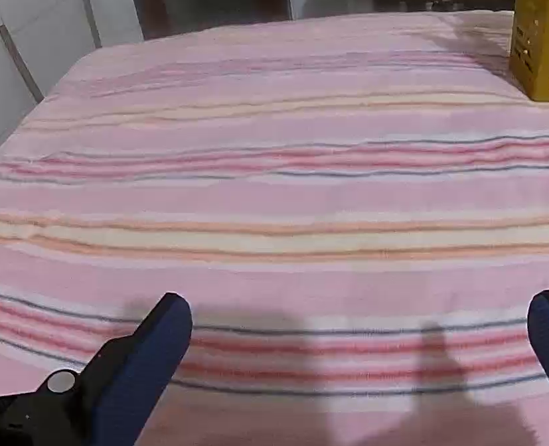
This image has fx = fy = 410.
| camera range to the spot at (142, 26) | 1598 mm |
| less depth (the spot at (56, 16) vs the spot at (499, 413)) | The spot at (499, 413) |
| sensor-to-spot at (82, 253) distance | 234 mm |
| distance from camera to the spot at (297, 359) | 170 mm |
